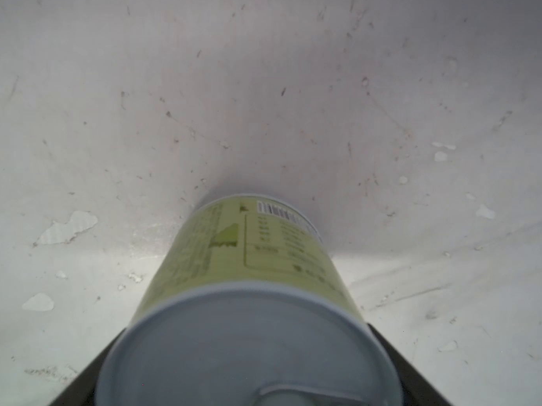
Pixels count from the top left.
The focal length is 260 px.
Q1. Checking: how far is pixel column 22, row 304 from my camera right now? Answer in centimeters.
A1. 13.3 centimeters

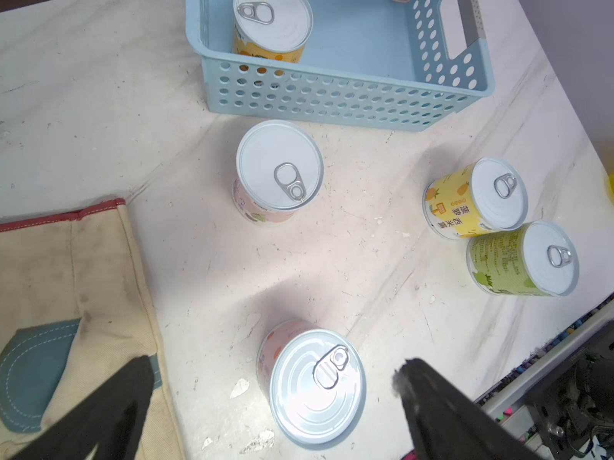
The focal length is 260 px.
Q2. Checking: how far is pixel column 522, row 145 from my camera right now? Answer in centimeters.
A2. 41.7 centimeters

